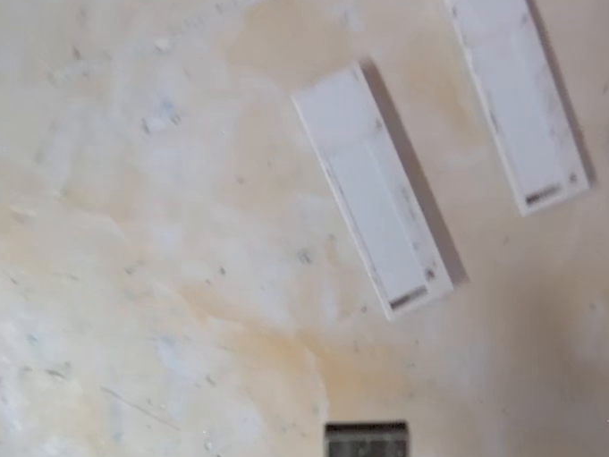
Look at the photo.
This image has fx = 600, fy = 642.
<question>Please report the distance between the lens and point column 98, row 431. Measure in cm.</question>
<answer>15.4 cm.</answer>
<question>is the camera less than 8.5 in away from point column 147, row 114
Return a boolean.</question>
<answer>True</answer>
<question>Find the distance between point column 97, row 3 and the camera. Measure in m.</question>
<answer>0.156 m.</answer>
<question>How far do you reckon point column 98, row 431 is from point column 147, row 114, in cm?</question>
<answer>7.5 cm.</answer>
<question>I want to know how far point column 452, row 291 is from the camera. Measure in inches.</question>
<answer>5.9 in.</answer>
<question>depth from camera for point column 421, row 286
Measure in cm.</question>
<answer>14.5 cm.</answer>
